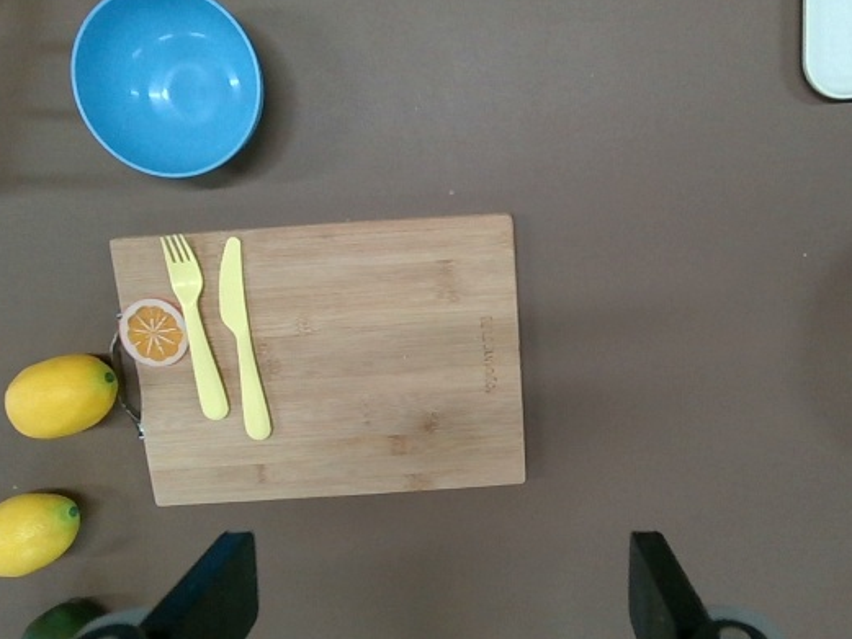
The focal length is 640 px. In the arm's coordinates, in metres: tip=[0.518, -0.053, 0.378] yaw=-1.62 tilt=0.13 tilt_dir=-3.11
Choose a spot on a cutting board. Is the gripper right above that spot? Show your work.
Cutting board: at (386, 322)
Spot straight below the gripper: (466, 282)
Error right in the picture ≈ -0.067 m
Error up in the picture ≈ -0.032 m
Picture right, in the arm's axes = (cos(yaw), sin(yaw)) = (cos(-1.62), sin(-1.62)) = (-0.049, -0.999)
Picture up, in the arm's axes = (-sin(yaw), cos(yaw)) = (0.999, -0.049)
Move = error right * picture right + error up * picture up = -0.067 * (-0.049, -0.999) + (-0.032) * (0.999, -0.049) = (-0.029, 0.069) m
New position = tip + move = (0.518, -0.053) + (-0.029, 0.069) = (0.489, 0.016) m
Length of the move = sqrt((-0.029)^2 + 0.069^2) = 0.075 m
Lined up (within 0.02 m)? 0.075 >= 0.02, so no
